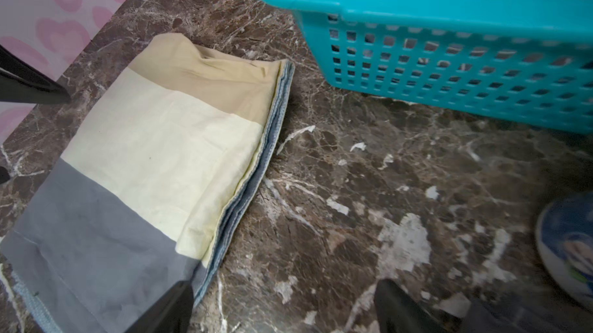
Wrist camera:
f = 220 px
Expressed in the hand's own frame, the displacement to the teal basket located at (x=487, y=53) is 101 mm to the right, 88 mm up and 58 mm forward.
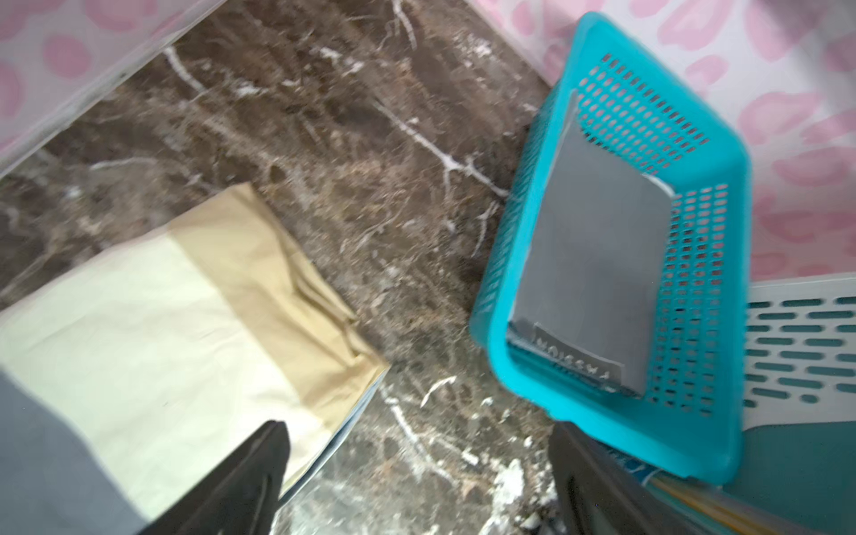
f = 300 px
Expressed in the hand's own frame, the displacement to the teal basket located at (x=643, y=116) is 258 mm to the right, 78 mm up and 317 mm forward.
